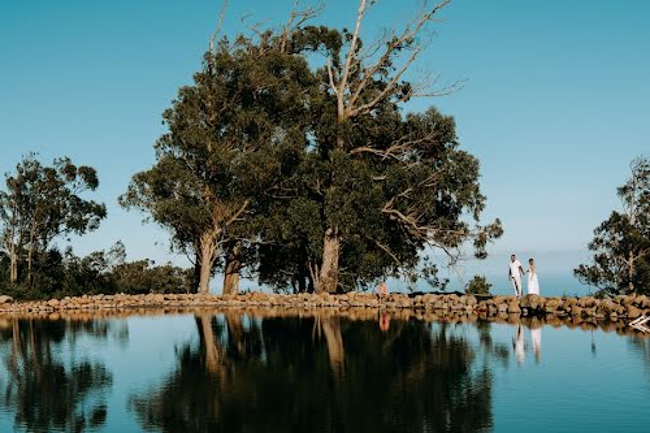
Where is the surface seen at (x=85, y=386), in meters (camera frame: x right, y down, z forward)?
(-4.41, 3.13, 14.43)

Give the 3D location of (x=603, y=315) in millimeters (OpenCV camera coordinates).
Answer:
(9522, 3389, 28143)

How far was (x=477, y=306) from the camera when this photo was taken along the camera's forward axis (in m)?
32.1

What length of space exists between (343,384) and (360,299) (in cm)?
2068

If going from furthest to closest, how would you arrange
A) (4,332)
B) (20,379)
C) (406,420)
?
(4,332)
(20,379)
(406,420)

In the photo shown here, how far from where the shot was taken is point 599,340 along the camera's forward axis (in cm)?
2148

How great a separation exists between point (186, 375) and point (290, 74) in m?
24.1

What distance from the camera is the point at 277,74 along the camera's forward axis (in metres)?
38.1

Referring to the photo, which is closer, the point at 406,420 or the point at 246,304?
the point at 406,420

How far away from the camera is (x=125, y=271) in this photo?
44.5 m

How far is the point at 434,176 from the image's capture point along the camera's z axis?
35.6m

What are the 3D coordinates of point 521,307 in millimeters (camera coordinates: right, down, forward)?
(7402, 3438, 30781)

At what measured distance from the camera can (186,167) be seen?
3743cm

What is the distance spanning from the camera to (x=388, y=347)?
65.0ft

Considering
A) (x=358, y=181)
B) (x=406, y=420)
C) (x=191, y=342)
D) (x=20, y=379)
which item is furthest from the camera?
(x=358, y=181)

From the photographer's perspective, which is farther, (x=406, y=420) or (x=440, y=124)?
(x=440, y=124)

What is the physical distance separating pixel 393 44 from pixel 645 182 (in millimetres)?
13732

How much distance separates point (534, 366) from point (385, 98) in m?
23.9

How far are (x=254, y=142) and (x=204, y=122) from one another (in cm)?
255

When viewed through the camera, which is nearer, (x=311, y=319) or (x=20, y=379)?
(x=20, y=379)

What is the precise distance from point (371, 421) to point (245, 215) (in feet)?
91.2

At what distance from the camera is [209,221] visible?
125 ft

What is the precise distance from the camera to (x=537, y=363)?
17.1m
